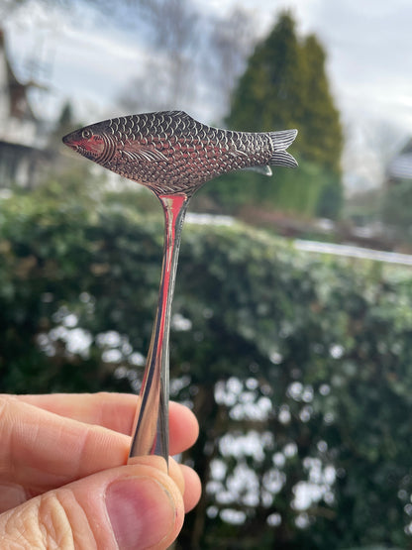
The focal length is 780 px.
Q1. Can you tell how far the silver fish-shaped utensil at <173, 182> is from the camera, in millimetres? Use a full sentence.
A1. The z-distance from the camera to the silver fish-shaped utensil at <173, 182> is 189 mm.

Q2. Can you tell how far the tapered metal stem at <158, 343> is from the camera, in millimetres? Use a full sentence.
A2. The z-distance from the camera to the tapered metal stem at <158, 343> is 193 mm.

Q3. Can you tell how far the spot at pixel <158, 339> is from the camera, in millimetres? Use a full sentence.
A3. The z-distance from the camera to the spot at pixel <158, 339> is 193 mm.

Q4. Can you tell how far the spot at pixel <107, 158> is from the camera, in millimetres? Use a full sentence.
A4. The z-distance from the camera to the spot at pixel <107, 158> is 185 mm.

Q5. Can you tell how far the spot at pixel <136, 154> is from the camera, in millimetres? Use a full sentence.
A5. The z-distance from the camera to the spot at pixel <136, 154> is 183 mm.

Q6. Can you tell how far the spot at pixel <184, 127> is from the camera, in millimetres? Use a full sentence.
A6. The z-distance from the camera to the spot at pixel <184, 127> is 181 mm.

